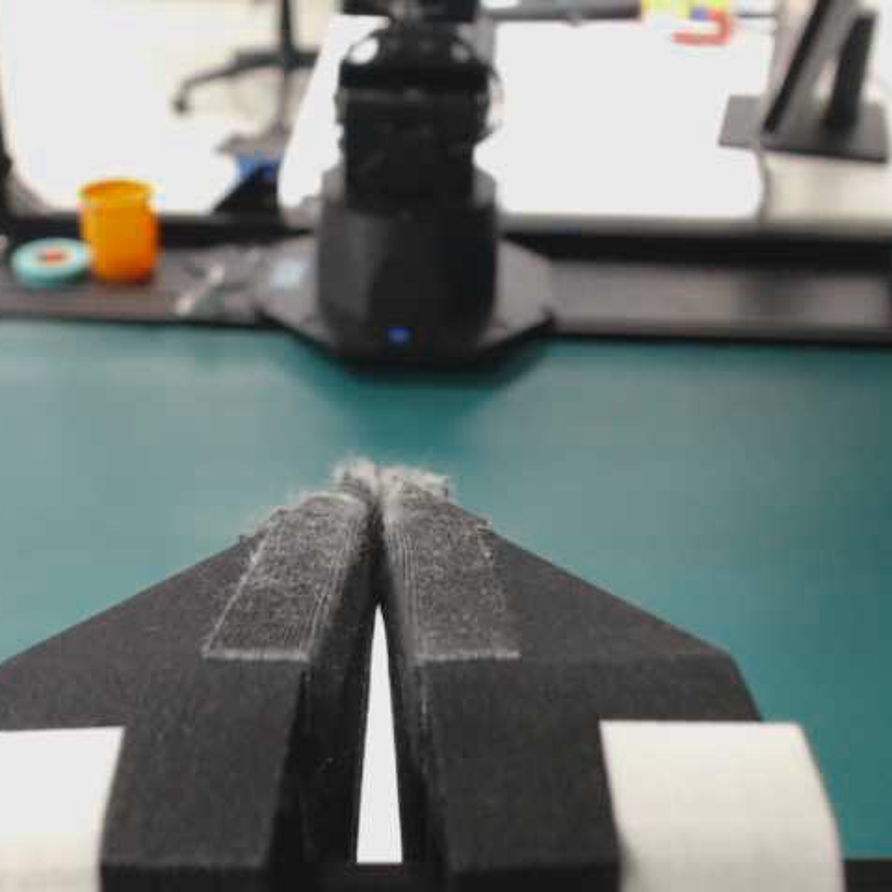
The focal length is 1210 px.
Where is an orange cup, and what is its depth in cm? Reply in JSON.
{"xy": [119, 231], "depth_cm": 79.4}
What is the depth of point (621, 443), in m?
0.69
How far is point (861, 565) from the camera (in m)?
0.60
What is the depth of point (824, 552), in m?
0.61
